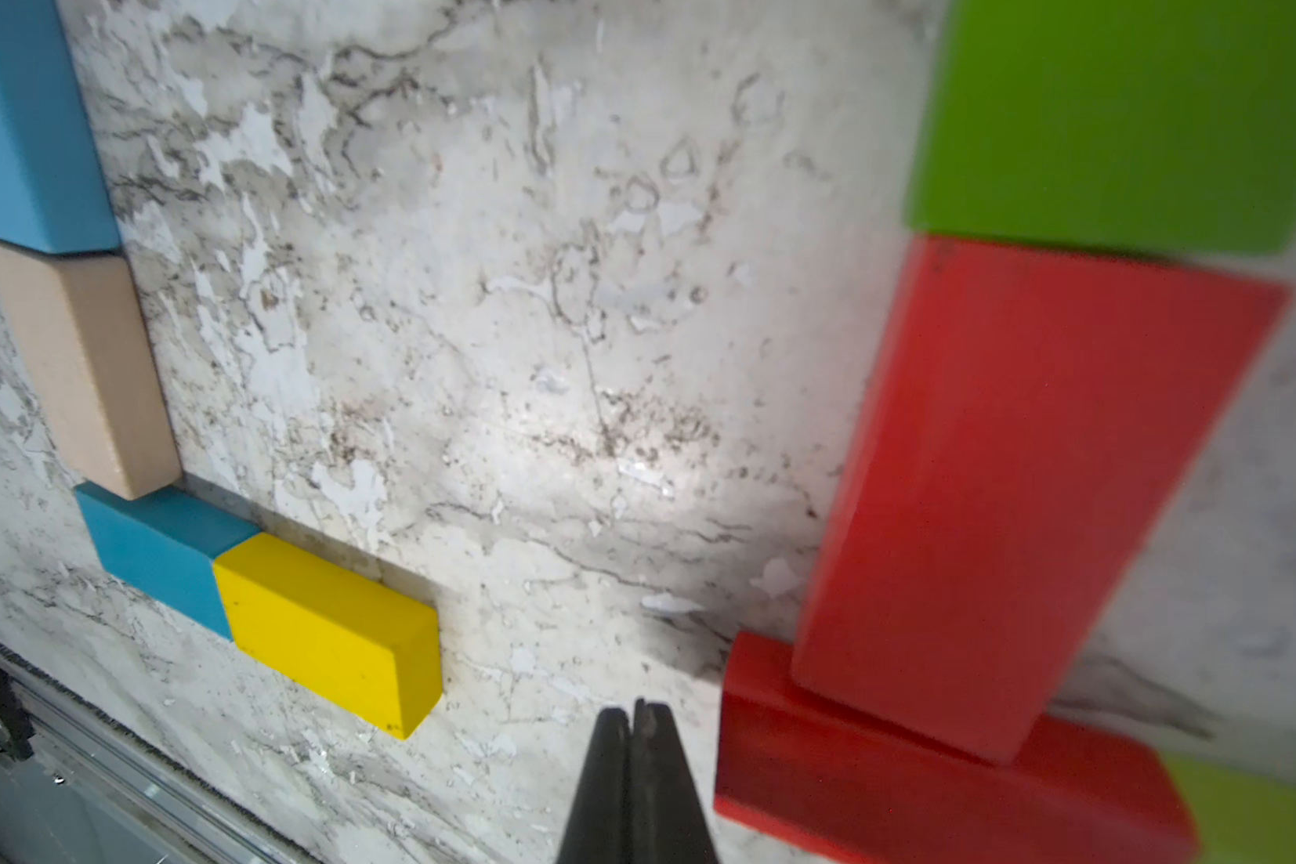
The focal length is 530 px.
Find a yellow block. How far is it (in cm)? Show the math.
Location: (331, 628)
Opposite edges: (214, 562), (441, 688)
Apparent size = sqrt((441 - 214)**2 + (688 - 562)**2) = 260 px
Physical size ~ 6.6 cm
Distance from the camera = focal length * physical size / apparent size = 530 * 6.6 / 260 = 13.5 cm
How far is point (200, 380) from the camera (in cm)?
13.5
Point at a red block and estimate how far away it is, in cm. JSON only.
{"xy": [1062, 367], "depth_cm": 5.3}
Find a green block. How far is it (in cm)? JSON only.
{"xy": [1141, 109], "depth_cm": 4.4}
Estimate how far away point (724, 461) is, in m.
0.09
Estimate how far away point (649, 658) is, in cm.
10.9
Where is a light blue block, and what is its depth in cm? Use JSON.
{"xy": [164, 536], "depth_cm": 14.2}
